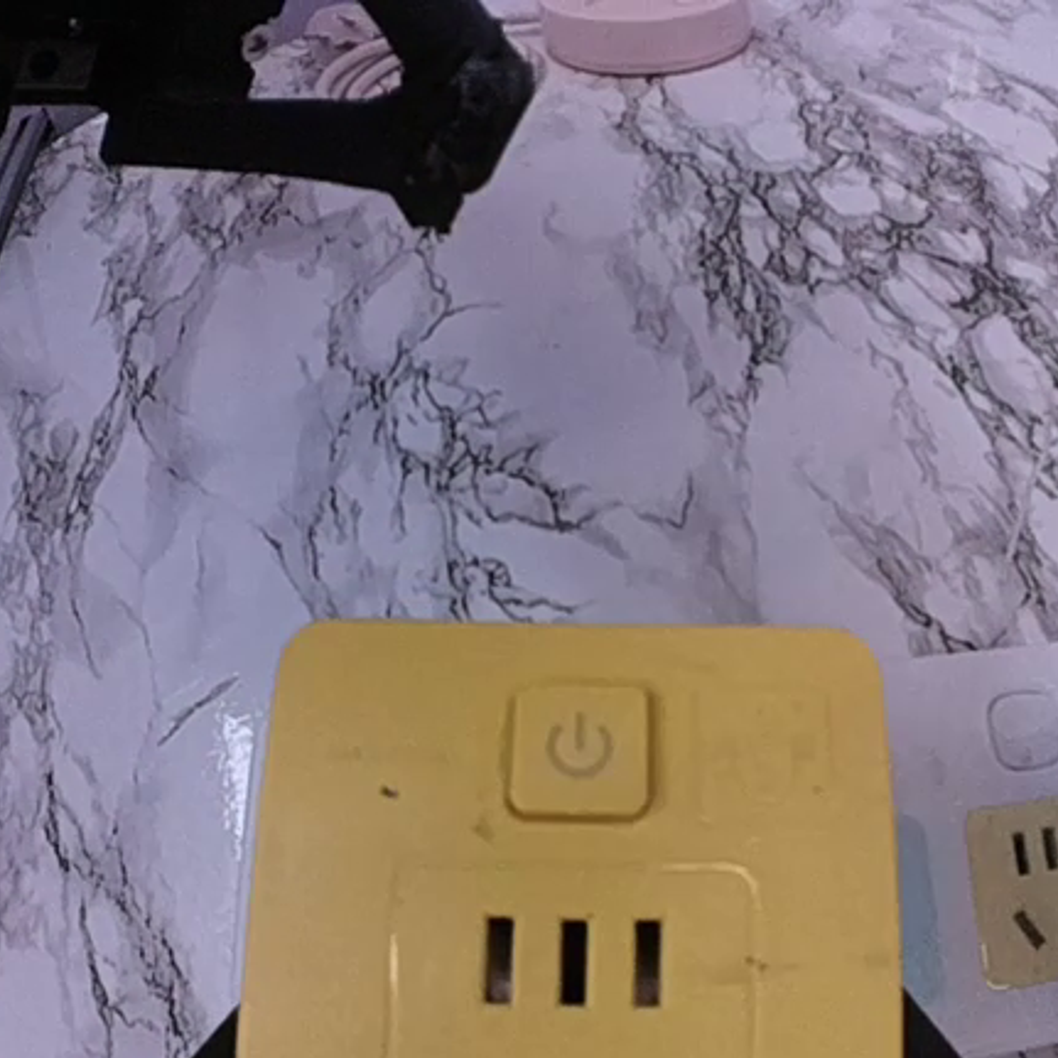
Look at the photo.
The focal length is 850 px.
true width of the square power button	1.3cm.
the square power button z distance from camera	7.3cm.
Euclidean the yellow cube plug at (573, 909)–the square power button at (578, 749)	1.4cm.
